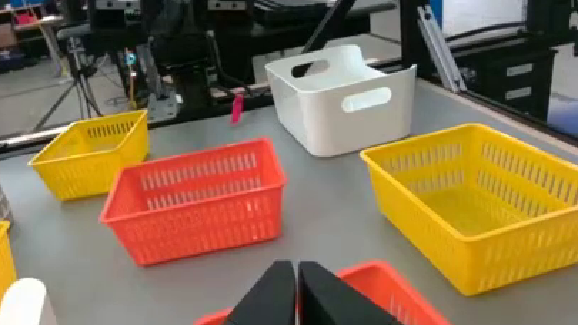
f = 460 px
Relative to the camera, is the point at (66, 141) farther off than the point at (503, 193)? Yes or no?
yes
Who is nearer to the camera, the point at (356, 315) or the point at (440, 274)? Answer in a sentence.
The point at (356, 315) is closer.
Is it the case that the point at (373, 287) lies farther from the camera than the point at (447, 295)? Yes or no?
no
What depth does the camera see the point at (293, 285) at, in centimetres? Answer in a sentence.
Its depth is about 8.9cm.
Estimate the true distance between the point at (447, 295) and the point at (66, 141). (in centimetres) Tell me briefly.
roughly 54.3cm
Estimate, in the real 3D scene, the distance from the point at (373, 287) to the point at (356, 315). (in centimetres) Answer in a sentence.
That's roughly 21.3cm.
